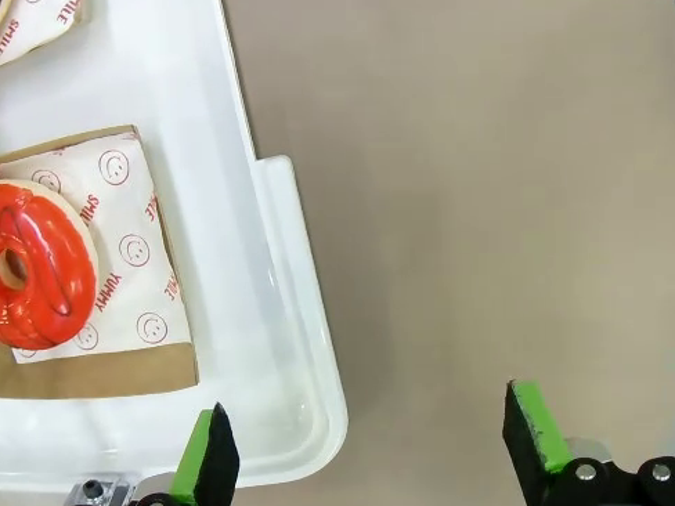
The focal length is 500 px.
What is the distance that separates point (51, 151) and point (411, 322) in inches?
8.39

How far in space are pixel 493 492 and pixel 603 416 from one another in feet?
0.315

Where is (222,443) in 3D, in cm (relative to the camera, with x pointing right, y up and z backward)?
(-3.3, -5.4, -13.3)

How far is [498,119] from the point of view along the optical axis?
24.5 cm

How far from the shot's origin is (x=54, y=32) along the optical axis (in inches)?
7.80

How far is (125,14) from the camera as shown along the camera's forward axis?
21.0cm

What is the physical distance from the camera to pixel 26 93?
21.7 centimetres

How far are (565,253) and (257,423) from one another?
0.204 metres

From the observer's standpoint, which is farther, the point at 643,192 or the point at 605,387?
the point at 605,387

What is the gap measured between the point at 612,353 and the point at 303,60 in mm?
261

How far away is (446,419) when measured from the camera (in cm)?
29.7

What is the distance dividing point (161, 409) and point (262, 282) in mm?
104

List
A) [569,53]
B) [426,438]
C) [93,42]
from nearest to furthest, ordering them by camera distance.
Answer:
[93,42] → [569,53] → [426,438]

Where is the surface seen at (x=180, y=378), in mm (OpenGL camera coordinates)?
(-80, -64, -243)

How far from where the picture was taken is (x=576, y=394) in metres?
0.300

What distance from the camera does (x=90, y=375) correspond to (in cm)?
25.0

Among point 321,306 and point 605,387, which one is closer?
point 321,306

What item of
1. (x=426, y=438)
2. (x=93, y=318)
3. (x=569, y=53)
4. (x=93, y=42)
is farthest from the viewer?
(x=426, y=438)

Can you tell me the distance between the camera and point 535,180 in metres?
0.255

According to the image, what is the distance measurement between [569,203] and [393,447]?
182mm

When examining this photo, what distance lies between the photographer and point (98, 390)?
9.52 inches

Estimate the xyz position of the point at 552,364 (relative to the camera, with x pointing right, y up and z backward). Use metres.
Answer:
(0.136, -0.069, -0.291)

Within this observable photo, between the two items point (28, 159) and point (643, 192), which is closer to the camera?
point (28, 159)
